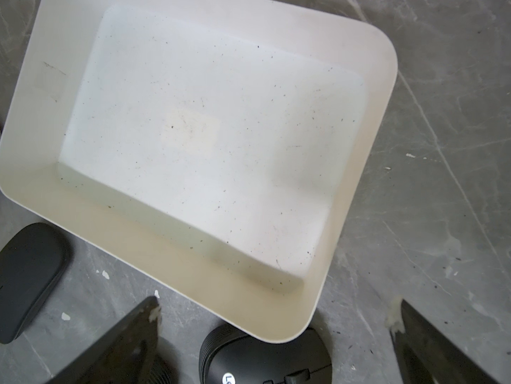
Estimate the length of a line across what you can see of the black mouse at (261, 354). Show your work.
True span ≈ 9.4 cm
Edges: (199, 354), (328, 354)
Span in pixels = 328 − 199 = 129 px
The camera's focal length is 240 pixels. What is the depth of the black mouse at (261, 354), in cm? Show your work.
Depth = focal length × true span / span in pixels = 240 × 9.4 / 129 = 17.5 cm
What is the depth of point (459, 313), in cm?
16.3
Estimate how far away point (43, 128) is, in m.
0.22
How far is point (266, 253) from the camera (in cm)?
18.9
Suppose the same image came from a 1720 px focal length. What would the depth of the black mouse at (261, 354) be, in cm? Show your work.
Depth = focal length × true span / span in pixels = 1720 × 9.4 / 129 = 125.3 cm
